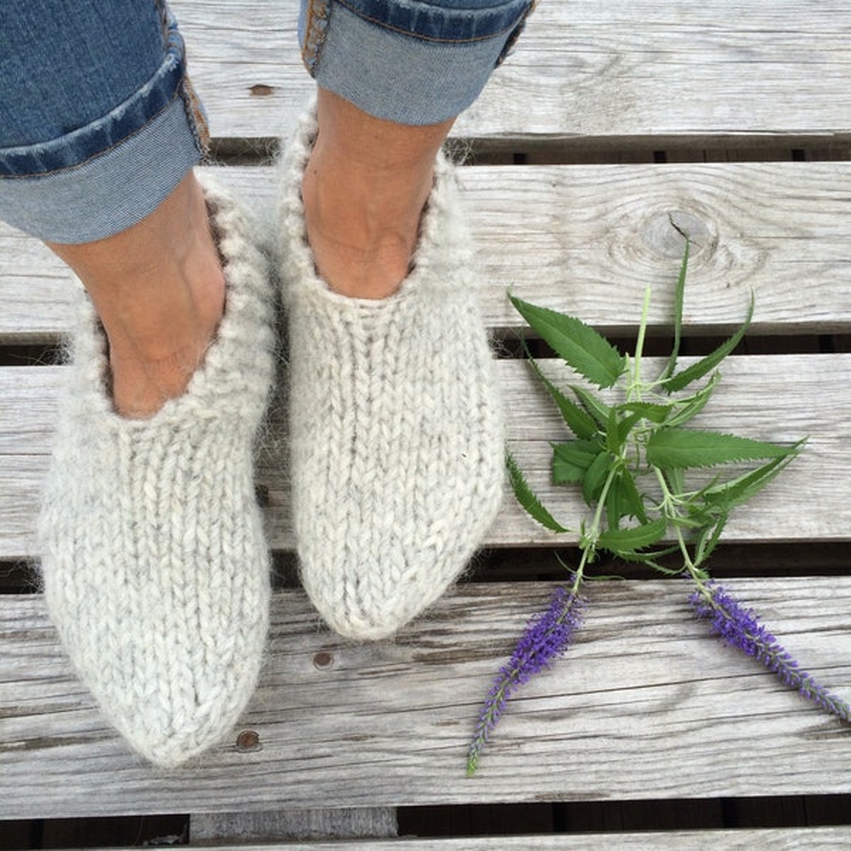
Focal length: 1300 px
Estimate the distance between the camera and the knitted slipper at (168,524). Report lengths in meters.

0.553 meters

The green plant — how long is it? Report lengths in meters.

0.265 meters

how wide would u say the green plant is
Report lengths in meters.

0.131 meters

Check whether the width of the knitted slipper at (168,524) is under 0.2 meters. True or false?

true

